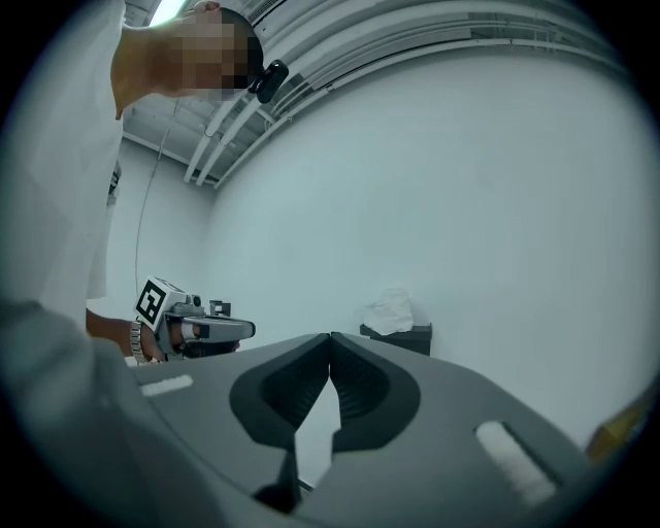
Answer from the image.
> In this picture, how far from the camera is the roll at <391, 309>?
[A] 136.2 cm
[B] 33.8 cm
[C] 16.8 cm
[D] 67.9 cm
[B] 33.8 cm
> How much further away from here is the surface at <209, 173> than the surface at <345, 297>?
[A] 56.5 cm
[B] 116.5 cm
[B] 116.5 cm
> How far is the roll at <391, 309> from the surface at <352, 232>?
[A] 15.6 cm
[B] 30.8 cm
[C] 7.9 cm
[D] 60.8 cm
[B] 30.8 cm
